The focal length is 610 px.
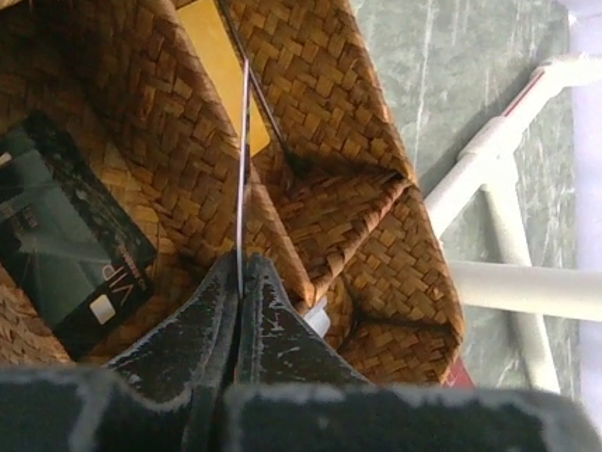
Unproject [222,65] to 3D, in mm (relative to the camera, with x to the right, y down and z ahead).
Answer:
(-41, -84, 310)

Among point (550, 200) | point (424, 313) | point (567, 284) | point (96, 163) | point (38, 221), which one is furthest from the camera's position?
point (550, 200)

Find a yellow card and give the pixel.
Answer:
(213, 51)

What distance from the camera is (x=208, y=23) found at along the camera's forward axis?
0.30m

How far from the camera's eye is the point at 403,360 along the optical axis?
1.177 feet

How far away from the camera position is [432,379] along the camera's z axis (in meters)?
0.34

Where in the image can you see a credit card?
(242, 170)

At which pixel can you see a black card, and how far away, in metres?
(52,230), 0.244 metres

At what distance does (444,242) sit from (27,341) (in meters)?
0.38

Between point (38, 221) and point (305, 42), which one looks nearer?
point (38, 221)

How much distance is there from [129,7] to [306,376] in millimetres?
172

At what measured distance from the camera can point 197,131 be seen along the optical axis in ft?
0.75

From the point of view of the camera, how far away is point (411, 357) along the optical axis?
0.36m

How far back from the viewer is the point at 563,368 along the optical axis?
72.1cm

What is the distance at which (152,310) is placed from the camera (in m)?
0.28

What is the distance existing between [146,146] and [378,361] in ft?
0.64

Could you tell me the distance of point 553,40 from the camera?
0.69 metres

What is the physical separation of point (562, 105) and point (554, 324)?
25.2cm

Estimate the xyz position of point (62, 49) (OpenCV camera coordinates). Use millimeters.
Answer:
(-101, -74, 247)

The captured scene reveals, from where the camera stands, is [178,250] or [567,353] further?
[567,353]
